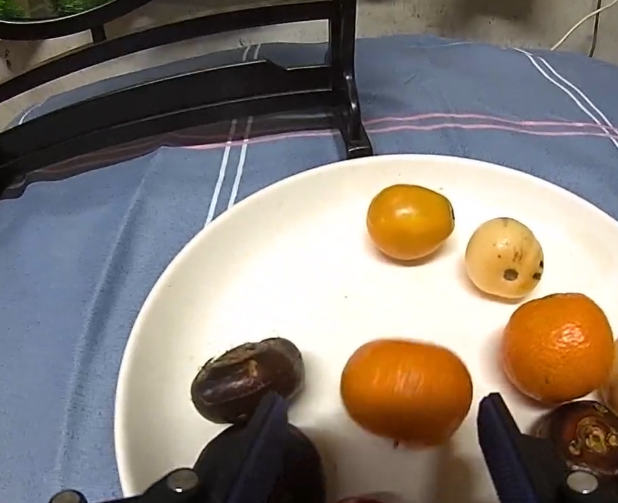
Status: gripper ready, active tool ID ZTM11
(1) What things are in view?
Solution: Plate, orange and yellow fruits, dark round items, blue cloth, black stand, gripper
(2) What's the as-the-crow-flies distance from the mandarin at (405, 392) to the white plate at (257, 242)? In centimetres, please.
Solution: 11
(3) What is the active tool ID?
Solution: The active tool ID is ZTM11.
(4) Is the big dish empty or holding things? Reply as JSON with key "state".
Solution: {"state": "holding things"}
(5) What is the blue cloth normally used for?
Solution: Covering a table
